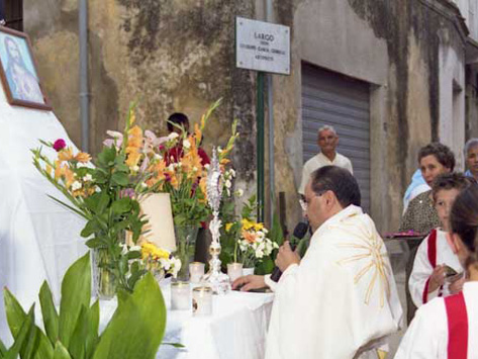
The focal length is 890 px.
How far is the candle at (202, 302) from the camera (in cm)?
330.1
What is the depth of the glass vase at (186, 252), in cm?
387.9
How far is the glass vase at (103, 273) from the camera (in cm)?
345.3
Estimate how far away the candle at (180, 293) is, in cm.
343.4
